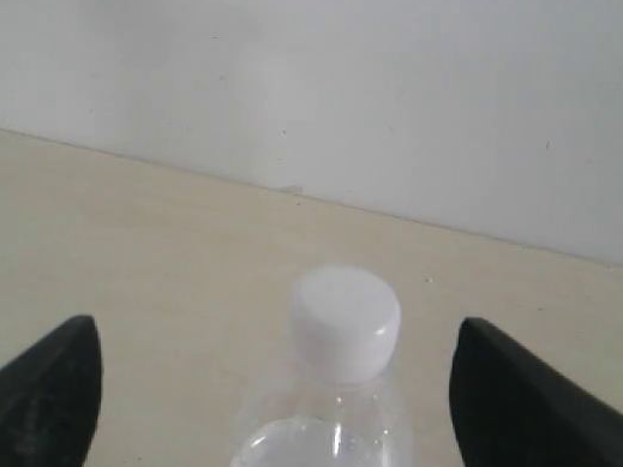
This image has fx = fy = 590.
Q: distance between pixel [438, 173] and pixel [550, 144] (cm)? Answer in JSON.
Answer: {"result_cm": 9.3}
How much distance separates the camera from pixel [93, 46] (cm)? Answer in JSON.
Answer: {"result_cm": 56.3}
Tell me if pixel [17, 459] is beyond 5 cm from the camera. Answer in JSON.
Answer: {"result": true}
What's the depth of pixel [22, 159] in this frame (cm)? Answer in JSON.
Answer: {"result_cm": 61.1}
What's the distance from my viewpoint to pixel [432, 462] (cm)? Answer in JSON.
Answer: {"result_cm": 36.4}
